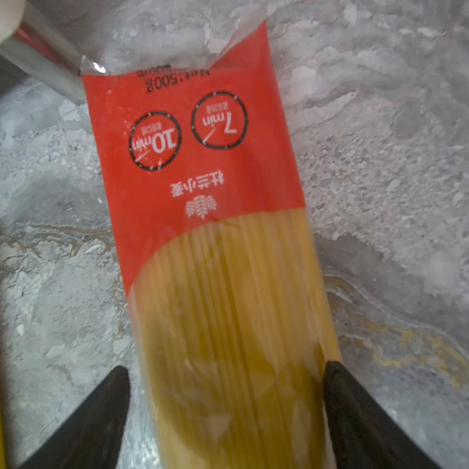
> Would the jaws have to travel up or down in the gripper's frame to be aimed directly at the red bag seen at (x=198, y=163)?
up
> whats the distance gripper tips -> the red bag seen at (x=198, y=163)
7.3 cm
